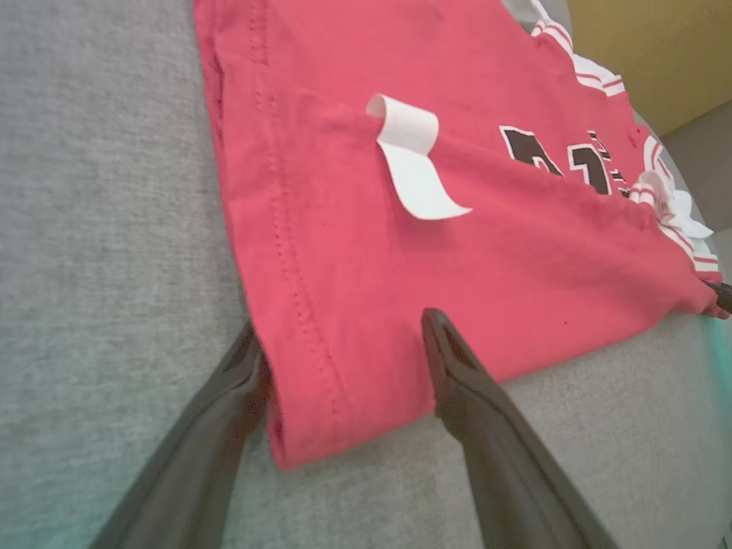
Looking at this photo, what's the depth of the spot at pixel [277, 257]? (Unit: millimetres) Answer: 98 millimetres
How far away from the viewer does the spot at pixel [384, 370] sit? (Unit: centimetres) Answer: 10.4 centimetres
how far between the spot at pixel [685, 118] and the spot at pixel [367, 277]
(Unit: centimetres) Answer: 93.4 centimetres
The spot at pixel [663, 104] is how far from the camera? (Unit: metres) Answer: 0.687 metres
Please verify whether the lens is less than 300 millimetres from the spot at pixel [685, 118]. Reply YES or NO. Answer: NO
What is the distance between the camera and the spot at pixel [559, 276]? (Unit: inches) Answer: 6.8 inches
